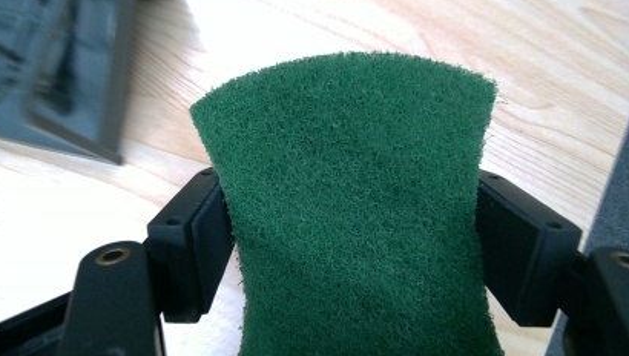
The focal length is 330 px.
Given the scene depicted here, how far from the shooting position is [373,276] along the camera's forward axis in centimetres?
7.8

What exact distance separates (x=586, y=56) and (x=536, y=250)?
0.173m

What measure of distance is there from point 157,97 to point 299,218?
0.117m

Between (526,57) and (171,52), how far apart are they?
0.184 m

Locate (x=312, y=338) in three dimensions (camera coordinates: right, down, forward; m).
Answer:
(-0.001, 0.039, 0.081)

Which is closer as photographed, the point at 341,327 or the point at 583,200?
the point at 341,327

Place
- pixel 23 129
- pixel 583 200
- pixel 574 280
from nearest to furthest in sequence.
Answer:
1. pixel 574 280
2. pixel 23 129
3. pixel 583 200

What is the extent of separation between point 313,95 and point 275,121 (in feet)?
0.034

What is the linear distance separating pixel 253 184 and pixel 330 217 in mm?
19

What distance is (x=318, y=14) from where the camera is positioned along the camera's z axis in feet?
0.560

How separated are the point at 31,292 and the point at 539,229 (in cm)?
18.5

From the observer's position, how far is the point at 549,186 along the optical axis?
16.6 centimetres

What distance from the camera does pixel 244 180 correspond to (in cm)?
7.8

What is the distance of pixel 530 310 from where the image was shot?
0.071 meters

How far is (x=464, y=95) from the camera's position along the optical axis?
0.245ft

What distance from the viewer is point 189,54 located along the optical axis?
16.2 centimetres

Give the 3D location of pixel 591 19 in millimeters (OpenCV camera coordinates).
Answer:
(155, -89, 183)

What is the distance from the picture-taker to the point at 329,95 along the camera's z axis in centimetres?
7.3

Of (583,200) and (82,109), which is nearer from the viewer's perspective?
(82,109)

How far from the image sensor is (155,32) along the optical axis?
16.3cm

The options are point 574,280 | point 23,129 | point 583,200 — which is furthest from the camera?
point 583,200

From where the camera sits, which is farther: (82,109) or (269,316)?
(82,109)

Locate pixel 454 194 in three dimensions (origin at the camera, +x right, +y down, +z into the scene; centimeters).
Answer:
(3.3, 0.4, 7.8)
